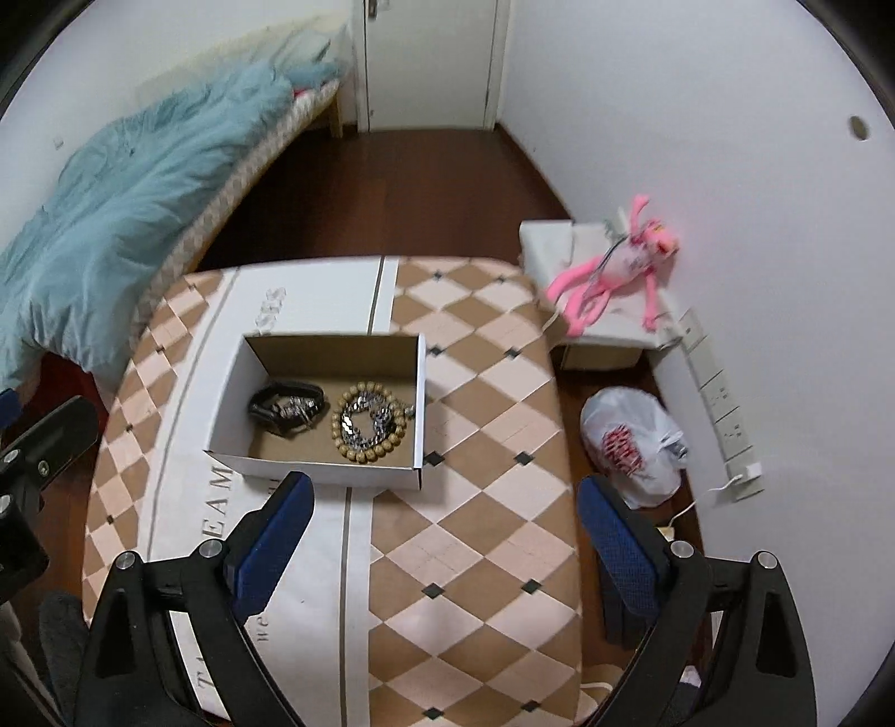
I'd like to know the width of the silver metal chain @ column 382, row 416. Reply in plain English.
It measures about 5.8 cm.
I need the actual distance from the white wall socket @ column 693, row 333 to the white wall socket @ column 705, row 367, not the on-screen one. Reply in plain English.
Roughly 8.5 cm.
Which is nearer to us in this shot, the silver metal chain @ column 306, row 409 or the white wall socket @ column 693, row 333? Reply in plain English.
Closer: the silver metal chain
